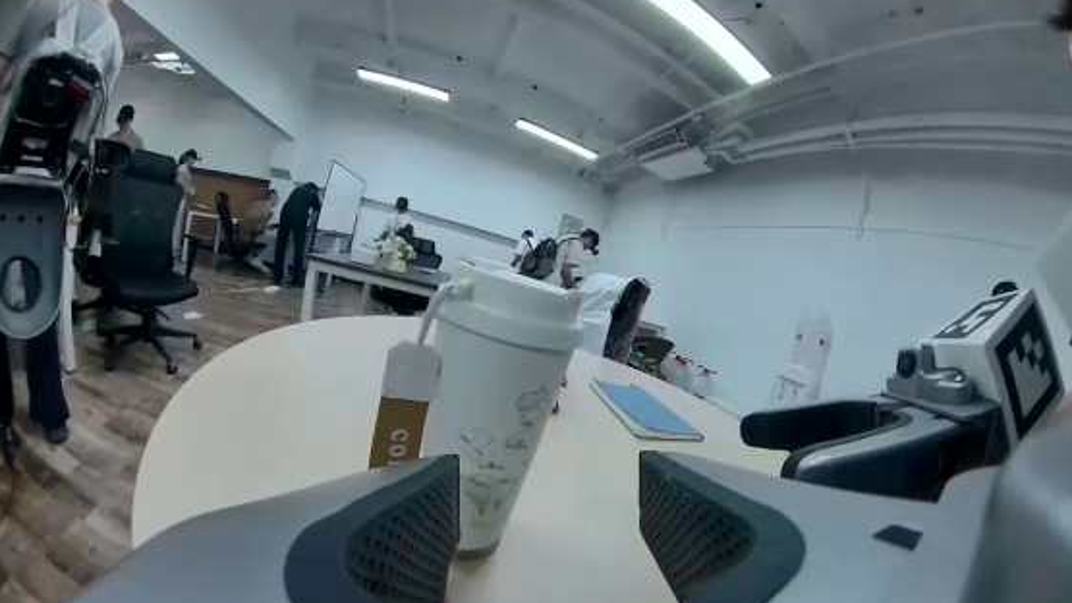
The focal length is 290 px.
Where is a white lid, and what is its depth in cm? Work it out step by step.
Position in the image: (507, 306)
Opposite edges: (506, 342), (524, 279)
Span in pixels = sqrt((524 - 506)^2 + (342 - 279)^2) = 66 px
Physical span ≈ 3.0 cm
Depth = focal length * physical span / span in pixels = 290 * 3.0 / 66 = 13.2 cm
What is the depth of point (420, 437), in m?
0.141
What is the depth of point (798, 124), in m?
2.205
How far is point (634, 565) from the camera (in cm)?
19.4
